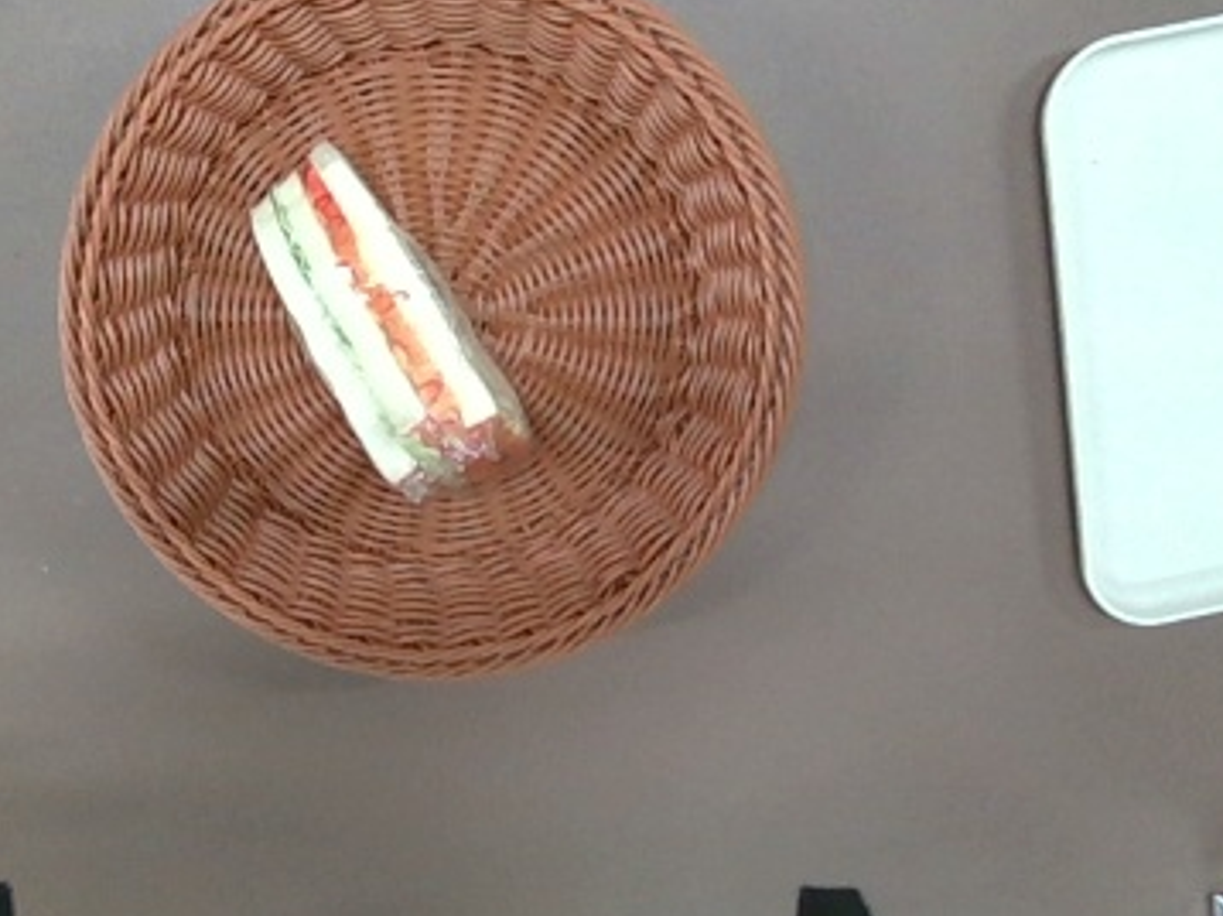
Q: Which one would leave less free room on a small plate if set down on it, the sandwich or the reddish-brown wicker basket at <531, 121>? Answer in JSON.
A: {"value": "the reddish-brown wicker basket"}
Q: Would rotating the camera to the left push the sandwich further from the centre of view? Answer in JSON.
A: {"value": "no"}
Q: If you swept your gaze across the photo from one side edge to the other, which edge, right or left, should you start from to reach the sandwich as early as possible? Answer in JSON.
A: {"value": "left"}
